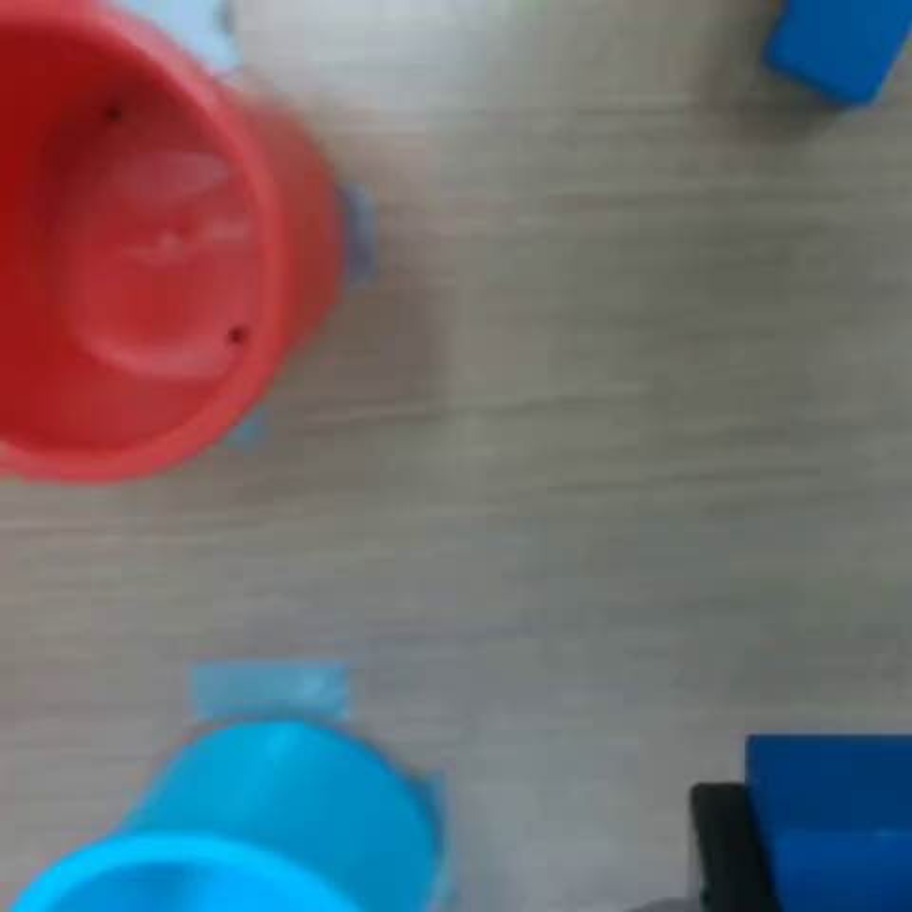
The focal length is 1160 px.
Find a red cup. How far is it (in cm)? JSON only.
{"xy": [171, 217], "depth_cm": 28.7}
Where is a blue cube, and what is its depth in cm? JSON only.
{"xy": [871, 825], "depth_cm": 13.3}
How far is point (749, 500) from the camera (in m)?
0.308
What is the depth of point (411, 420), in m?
0.305
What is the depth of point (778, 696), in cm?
32.3
